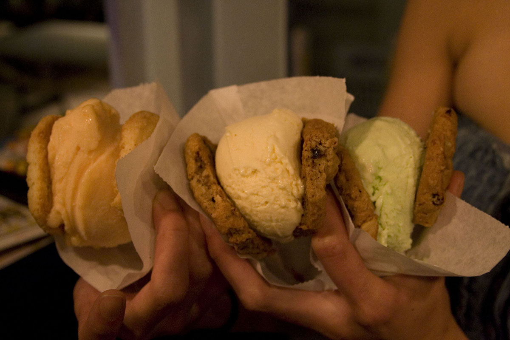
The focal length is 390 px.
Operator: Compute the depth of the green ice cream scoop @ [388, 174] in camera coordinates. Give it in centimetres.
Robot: 22.8 centimetres or so.
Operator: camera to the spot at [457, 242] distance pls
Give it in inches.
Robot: About 9.2 inches.
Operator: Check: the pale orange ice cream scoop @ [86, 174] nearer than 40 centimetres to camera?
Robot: yes
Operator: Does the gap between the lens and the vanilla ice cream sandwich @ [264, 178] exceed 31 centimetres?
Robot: no
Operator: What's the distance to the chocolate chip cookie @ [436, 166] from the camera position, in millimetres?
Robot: Maybe 216 millimetres.
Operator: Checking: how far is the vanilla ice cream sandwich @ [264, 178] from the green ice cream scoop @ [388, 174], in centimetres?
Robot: About 7.7 centimetres apart.
